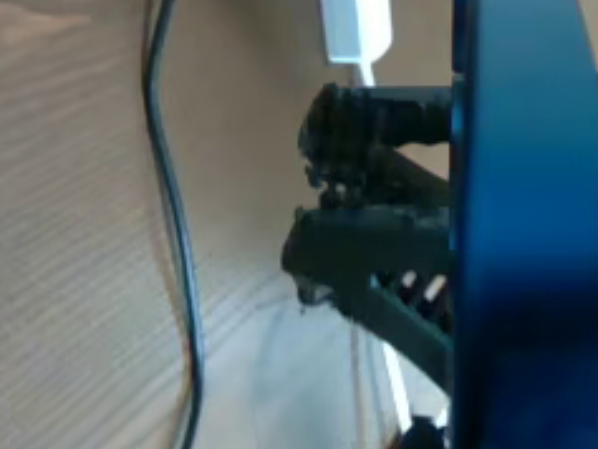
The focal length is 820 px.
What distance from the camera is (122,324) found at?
0.357m

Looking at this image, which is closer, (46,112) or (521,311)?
(521,311)

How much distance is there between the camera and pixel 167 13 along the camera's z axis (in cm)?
36.3

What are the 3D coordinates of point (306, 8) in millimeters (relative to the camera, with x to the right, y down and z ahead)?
(6, -126, 486)

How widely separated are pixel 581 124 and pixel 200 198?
0.345 metres

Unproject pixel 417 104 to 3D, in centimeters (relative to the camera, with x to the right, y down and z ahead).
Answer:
(2.3, -2.3, 15.4)

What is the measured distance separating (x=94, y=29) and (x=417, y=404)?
17.98 inches

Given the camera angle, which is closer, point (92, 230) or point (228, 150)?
point (92, 230)

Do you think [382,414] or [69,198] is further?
[382,414]

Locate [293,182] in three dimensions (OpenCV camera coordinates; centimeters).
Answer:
(-0.1, -2.4, 48.3)

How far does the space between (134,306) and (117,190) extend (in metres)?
0.050

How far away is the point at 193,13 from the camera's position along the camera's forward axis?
1.269ft

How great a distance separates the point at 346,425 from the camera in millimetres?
576

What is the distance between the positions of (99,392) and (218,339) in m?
0.084

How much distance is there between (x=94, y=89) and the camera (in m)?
0.334

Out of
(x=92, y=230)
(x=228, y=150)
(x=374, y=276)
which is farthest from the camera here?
(x=228, y=150)

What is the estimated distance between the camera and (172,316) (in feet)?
1.277

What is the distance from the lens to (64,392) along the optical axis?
0.331 metres

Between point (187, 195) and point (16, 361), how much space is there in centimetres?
11.2

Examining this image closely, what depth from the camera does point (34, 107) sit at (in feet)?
1.011

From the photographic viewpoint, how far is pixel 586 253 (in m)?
0.051

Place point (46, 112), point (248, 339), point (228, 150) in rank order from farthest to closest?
point (248, 339)
point (228, 150)
point (46, 112)

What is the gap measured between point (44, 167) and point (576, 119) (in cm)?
27.3
